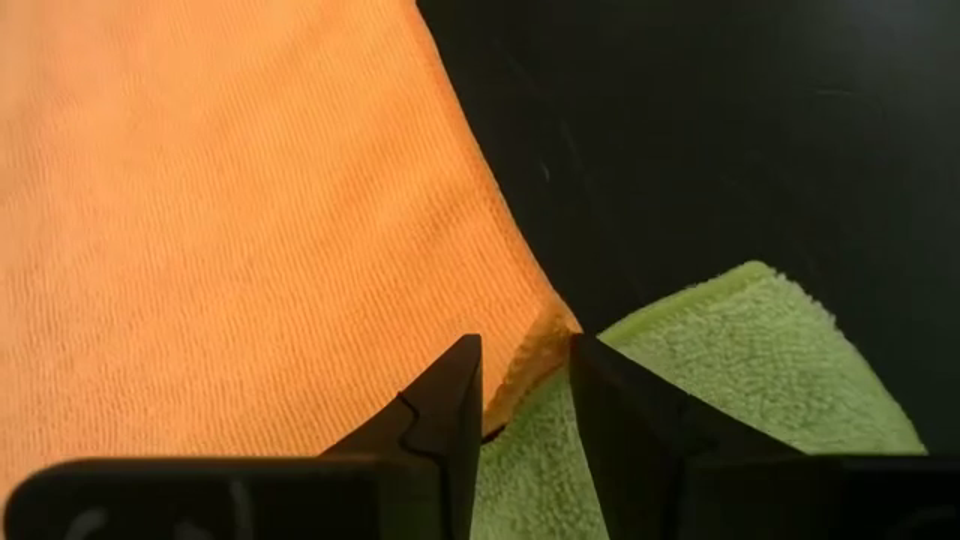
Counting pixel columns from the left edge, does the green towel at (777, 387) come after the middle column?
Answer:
Yes.
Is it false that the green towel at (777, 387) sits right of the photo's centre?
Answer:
No.
